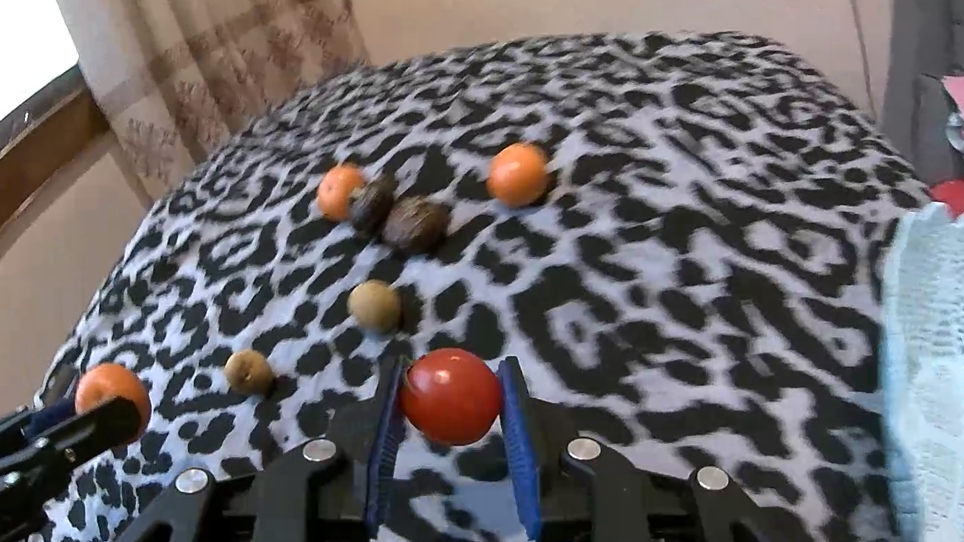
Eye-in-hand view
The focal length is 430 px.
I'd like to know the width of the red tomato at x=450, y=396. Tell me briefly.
Just about 1.1 inches.
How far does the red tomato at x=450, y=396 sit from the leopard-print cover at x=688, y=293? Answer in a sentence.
I get 5.7 inches.
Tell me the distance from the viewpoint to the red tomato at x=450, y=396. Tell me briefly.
4.4 inches from the camera.
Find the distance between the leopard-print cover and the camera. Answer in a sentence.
I'd say 7.4 inches.
